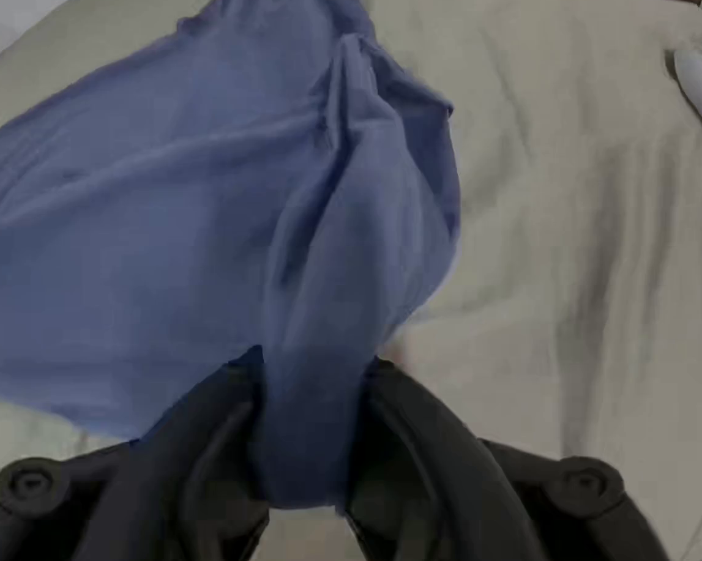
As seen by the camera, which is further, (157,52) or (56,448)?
(157,52)

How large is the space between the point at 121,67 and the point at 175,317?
0.27 meters

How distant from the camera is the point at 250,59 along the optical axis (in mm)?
204

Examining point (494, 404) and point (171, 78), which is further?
point (171, 78)

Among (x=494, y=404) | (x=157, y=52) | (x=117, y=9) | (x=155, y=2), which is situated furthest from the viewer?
(x=117, y=9)

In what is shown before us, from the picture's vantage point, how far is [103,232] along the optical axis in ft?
0.56

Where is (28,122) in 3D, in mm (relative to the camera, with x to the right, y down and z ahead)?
(-355, -156, 239)

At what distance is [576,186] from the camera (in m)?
0.16

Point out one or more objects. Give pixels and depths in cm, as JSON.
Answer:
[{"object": "bed", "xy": [576, 244], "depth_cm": 14.8}, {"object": "blue shirt", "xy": [162, 196], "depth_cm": 17.2}]

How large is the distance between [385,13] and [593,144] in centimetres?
18.7

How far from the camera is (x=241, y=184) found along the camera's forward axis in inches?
6.73

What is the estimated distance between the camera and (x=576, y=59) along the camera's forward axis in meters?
0.18

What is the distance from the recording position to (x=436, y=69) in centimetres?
19.3

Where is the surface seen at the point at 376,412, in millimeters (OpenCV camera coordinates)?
(7, 34, 86)

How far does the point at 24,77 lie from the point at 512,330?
2.470 feet

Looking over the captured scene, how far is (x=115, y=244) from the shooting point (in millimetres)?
168

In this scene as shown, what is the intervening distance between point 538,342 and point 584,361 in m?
0.02

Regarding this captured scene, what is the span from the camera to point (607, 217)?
14.9cm
